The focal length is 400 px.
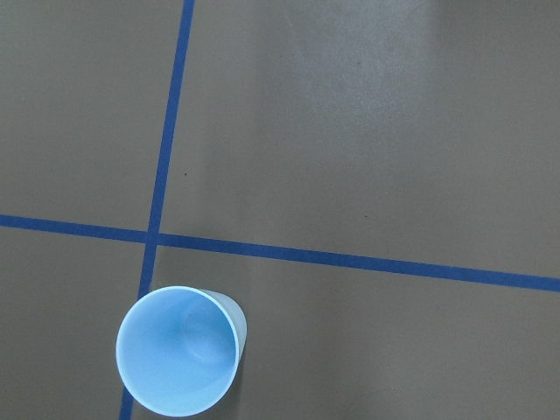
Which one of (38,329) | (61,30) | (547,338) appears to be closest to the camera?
(547,338)

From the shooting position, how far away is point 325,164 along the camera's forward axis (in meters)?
0.332

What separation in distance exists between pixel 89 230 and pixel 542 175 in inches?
14.66

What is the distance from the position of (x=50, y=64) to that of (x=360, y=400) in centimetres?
39.4

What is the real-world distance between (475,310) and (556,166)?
12.9cm

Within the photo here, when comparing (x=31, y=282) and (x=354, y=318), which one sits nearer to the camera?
(x=354, y=318)

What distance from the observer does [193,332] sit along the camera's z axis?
1.069 feet

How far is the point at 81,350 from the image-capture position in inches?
13.25

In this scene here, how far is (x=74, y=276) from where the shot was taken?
1.128ft

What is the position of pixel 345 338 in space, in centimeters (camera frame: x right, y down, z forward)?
(5.1, 10.2, 31.6)

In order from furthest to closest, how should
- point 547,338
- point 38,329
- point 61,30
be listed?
point 61,30 > point 38,329 > point 547,338

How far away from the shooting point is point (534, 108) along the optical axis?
0.320 metres

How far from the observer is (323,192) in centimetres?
33.0

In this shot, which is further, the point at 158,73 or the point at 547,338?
the point at 158,73

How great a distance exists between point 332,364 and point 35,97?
1.143 ft

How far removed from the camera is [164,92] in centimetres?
35.3

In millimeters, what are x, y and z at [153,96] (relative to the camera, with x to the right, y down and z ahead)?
(-111, -98, 354)

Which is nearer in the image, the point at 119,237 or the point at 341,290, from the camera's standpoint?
the point at 341,290

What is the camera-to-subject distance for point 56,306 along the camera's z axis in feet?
1.124

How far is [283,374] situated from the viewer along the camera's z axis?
0.319m

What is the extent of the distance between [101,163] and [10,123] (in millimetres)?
98

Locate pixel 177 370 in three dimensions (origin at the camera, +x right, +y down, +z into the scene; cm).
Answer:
(-7.5, 11.9, 29.5)

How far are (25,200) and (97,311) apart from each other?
0.118 metres
